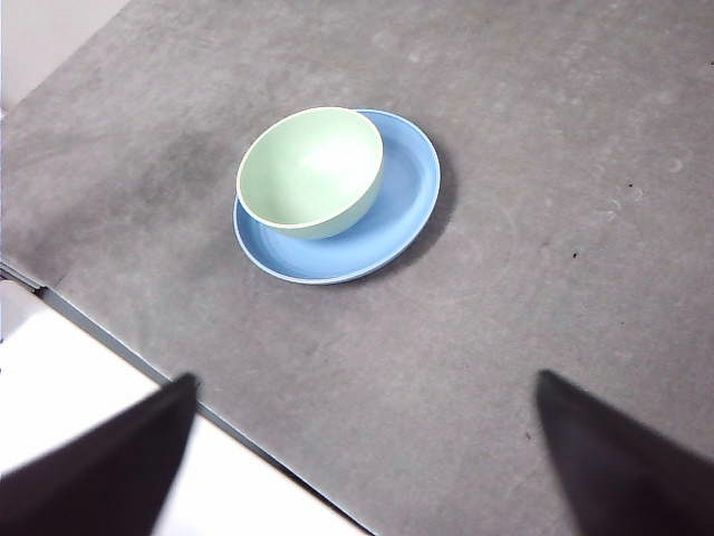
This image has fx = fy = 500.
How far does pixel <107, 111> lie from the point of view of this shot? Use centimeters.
65.6 cm from the camera.
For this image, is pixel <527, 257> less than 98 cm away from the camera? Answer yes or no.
Yes.
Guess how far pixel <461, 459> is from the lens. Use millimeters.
It's roughly 348 mm from the lens.
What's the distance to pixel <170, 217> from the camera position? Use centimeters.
I'd say 53.3 cm.
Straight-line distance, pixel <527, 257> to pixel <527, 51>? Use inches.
9.7 in or so.
